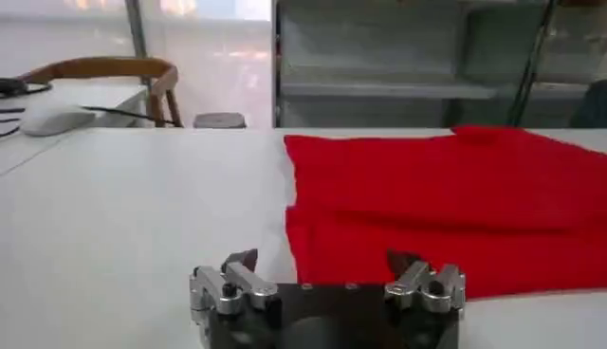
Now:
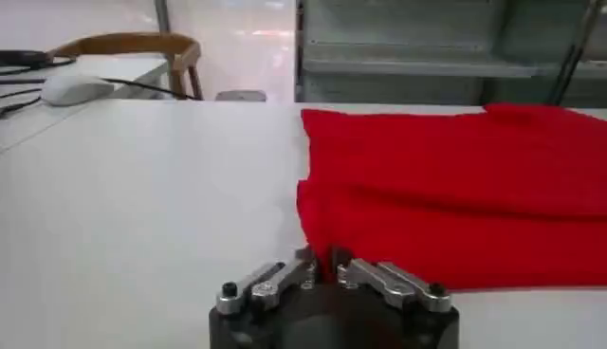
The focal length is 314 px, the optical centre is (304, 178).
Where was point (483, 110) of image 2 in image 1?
[452, 133]
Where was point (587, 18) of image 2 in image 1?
[538, 45]
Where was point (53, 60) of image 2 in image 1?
[27, 87]
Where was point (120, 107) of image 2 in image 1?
[103, 137]
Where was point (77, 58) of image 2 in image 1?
[52, 84]
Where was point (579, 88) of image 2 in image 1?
[534, 107]
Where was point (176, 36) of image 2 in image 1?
[154, 61]
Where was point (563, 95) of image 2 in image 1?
[521, 115]
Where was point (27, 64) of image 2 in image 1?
[1, 93]
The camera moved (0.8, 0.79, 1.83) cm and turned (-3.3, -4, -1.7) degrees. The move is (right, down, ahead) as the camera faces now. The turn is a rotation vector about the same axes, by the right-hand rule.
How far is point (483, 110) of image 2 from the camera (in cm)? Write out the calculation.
Match in image 1: (452, 133)
Lens distortion: small
Without the rotation = (452, 133) rotated by (3.3, 4, 1.7) degrees = (483, 117)
Parallax in y = 117 - 110 = 7 px, too small to triangulate
Depth by eye ~ 52.9 cm
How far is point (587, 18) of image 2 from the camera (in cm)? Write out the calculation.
Match in image 1: (538, 45)
Lens distortion: small
Without the rotation = (538, 45) rotated by (3.3, 4, 1.7) degrees = (586, 22)
Parallax in y = 22 - 18 = 4 px, too small to triangulate
Depth by eye ~ 102.0 cm
